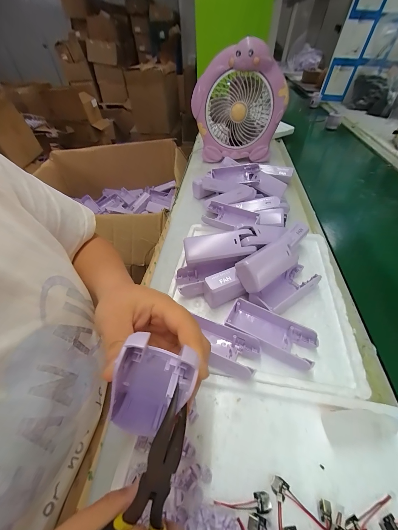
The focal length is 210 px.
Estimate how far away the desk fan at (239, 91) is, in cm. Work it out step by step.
Opposite edges: (252, 36), (252, 161)
Actual size ≈ 37.8 cm
Size in pixels = 161 - 36 = 125 px
Distance = focal length * actual size / size in pixels = 210 * 37.8 / 125 = 63.5 cm
